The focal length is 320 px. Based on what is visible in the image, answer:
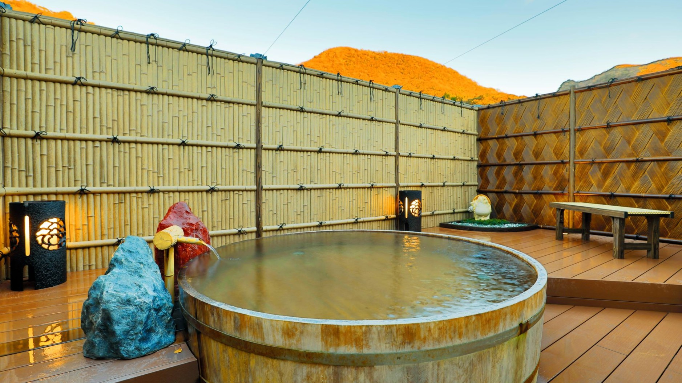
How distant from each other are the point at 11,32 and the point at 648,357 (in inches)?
208

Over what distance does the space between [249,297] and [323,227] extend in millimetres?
3241

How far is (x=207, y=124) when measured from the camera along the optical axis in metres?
3.79

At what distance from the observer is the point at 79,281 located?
2.78 metres

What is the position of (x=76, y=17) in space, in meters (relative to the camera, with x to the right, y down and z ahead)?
(-2.53, -1.67, 3.09)

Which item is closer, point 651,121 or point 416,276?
point 416,276

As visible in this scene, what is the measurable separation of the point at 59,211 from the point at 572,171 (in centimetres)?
661

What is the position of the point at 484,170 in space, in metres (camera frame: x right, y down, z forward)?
(2.95, -0.44, 6.61)

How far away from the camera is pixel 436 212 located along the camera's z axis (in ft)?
19.9

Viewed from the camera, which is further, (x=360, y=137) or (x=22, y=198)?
(x=360, y=137)

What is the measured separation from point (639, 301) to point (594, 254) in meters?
1.16

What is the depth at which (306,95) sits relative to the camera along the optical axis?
178 inches

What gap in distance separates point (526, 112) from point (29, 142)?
22.5 feet

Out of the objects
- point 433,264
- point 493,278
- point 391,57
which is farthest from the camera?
point 391,57

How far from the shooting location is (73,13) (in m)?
5.71

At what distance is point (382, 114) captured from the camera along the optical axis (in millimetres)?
5340

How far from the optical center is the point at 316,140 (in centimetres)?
464

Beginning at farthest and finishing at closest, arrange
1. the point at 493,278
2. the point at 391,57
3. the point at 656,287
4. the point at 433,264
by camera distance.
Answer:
the point at 391,57 → the point at 656,287 → the point at 433,264 → the point at 493,278

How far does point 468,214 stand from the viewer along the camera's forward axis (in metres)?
6.64

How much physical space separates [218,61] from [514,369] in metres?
4.04

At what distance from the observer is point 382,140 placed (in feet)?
17.5

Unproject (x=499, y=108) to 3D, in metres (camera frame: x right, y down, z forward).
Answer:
(3.06, -1.60, 6.25)

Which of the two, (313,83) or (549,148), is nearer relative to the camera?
(313,83)
